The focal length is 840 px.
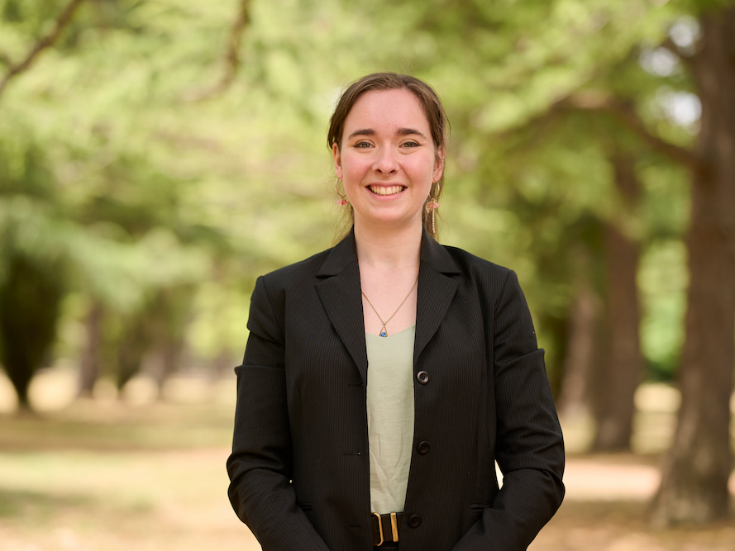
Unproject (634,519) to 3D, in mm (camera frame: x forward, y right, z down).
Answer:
(9304, 2964, 2707)

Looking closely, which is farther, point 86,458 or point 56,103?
point 86,458

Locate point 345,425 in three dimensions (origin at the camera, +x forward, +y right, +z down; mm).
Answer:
(2169, -57, 385)

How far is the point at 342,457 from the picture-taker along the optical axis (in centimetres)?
216

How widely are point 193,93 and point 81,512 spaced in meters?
5.31

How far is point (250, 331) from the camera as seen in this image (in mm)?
2315

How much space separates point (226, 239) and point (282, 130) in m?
11.8

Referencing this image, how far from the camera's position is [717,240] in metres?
8.99

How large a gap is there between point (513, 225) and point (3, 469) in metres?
9.49

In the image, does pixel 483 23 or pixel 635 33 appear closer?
pixel 635 33

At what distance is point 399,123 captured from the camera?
227 cm

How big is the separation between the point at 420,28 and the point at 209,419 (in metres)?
19.7

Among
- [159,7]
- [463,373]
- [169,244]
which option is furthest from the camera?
[169,244]

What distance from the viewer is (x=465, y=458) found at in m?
2.19

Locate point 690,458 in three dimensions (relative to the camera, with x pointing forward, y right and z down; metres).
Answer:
(8.74, 3.38, 1.91)

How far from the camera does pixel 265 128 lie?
409 inches

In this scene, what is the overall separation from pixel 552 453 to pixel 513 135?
6.76m

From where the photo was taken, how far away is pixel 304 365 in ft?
7.19

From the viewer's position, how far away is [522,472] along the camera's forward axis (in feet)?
7.17

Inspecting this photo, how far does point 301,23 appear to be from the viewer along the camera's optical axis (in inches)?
256

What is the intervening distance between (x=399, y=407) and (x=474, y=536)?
375 mm

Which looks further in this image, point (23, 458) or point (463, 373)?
point (23, 458)

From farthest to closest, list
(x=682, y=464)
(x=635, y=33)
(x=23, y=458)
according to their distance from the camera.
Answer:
(x=23, y=458)
(x=682, y=464)
(x=635, y=33)
